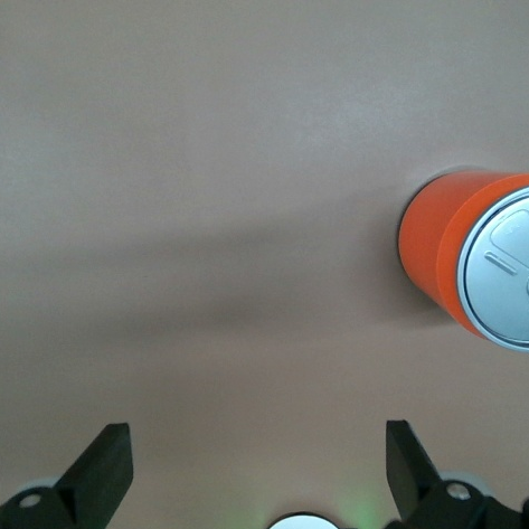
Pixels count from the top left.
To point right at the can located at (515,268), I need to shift 0.226 m right and 0.033 m up.
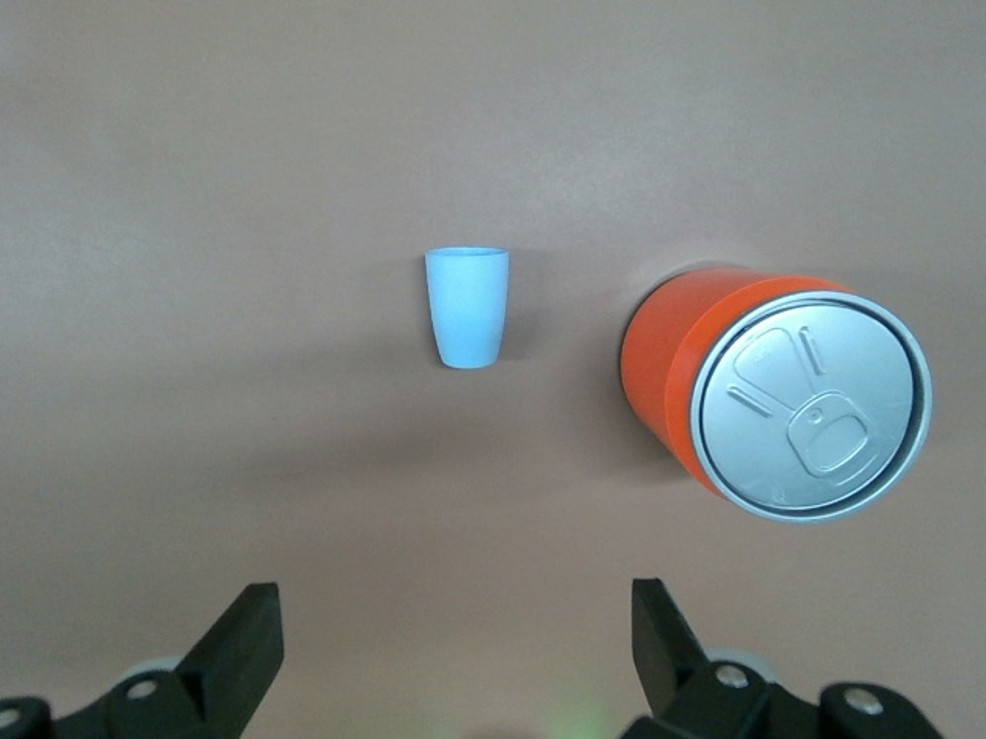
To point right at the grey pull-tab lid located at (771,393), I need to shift 0.199 m right and 0.017 m up.
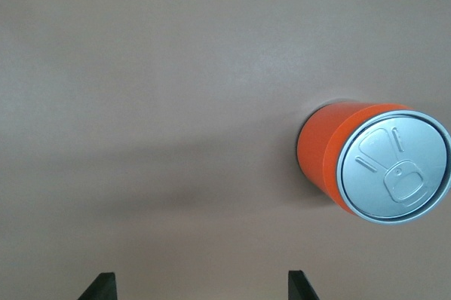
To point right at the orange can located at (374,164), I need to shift 0.224 m right and 0.038 m up.
